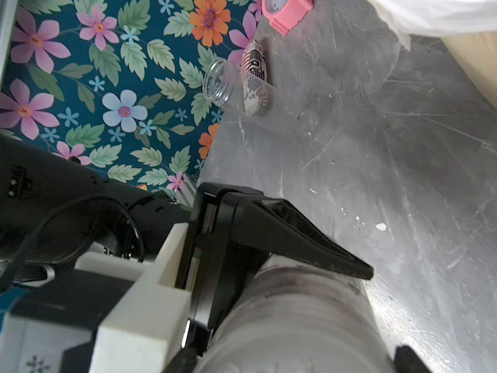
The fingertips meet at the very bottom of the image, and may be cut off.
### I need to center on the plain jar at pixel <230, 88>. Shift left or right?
left

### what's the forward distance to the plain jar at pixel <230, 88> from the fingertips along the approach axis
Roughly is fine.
roughly 32 centimeters

